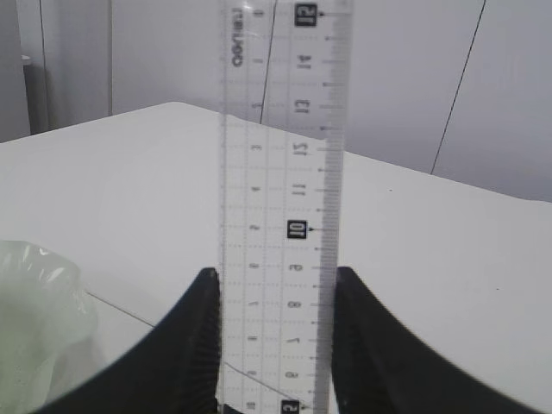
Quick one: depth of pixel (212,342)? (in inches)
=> Roughly 3.8 in.
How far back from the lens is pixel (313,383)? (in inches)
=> That's 4.1 in.
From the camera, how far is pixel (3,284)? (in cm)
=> It's about 34.6 cm away.
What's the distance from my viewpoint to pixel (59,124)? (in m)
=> Somewhere near 1.439 m.
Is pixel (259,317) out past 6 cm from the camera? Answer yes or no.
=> yes
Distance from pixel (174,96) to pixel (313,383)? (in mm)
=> Somewhere around 1052 mm.
